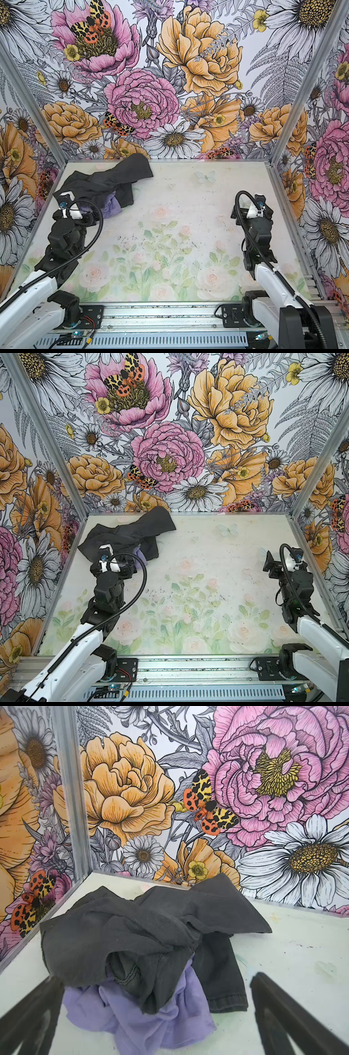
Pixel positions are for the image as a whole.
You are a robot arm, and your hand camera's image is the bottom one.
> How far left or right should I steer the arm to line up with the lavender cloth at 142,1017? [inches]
Left 0.7 inches
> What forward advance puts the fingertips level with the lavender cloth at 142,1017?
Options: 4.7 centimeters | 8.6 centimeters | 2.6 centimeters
8.6 centimeters
